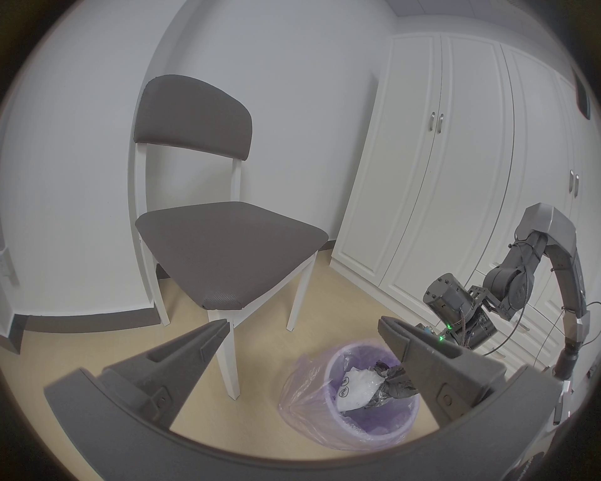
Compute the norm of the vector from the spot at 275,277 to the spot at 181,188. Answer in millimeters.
641 millimeters

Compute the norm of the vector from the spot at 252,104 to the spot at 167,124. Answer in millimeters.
479 millimeters

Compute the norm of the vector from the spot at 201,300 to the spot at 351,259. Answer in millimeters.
979 millimeters

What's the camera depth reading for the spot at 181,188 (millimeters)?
574 millimeters

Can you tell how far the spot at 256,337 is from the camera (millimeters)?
547 millimeters

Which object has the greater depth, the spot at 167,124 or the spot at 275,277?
the spot at 167,124

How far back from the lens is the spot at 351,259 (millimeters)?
1025 millimeters

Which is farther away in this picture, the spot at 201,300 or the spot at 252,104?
the spot at 252,104

